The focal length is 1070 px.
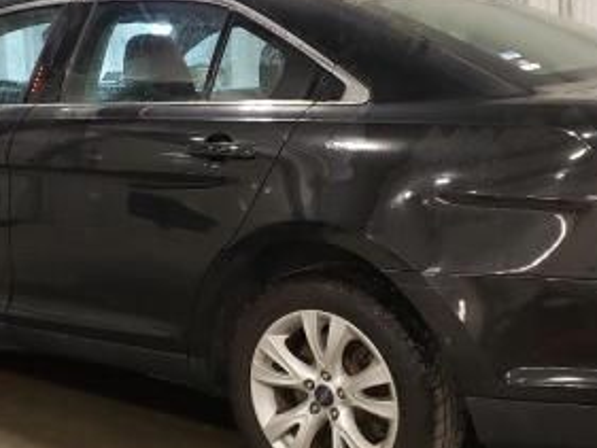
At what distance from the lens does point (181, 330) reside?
10.0 feet

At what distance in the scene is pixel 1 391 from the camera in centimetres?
387

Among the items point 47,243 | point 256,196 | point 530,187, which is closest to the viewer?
point 530,187

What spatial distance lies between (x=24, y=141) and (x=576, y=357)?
73.4 inches

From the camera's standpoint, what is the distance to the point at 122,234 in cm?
313

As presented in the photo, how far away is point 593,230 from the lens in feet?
7.59

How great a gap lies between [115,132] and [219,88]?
35 centimetres

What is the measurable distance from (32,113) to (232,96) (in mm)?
771

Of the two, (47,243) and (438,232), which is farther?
(47,243)

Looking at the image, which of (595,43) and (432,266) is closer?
(432,266)

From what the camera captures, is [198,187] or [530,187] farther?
[198,187]

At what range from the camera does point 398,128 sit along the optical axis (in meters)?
2.59

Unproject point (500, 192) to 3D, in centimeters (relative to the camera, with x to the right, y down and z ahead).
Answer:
(45, -7, 241)

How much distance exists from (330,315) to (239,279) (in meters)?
0.33

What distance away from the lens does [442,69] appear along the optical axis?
2639mm

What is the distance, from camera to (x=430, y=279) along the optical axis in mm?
2504

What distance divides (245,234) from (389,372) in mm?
536

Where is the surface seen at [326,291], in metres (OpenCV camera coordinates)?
(0.07, 0.17, 2.72)

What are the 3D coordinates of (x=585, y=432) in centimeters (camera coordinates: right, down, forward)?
(64, 47, 241)

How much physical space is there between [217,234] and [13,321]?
970 millimetres

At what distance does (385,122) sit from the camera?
2.62 metres

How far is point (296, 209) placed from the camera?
107 inches

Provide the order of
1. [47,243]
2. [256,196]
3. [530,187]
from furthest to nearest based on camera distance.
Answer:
[47,243] > [256,196] > [530,187]
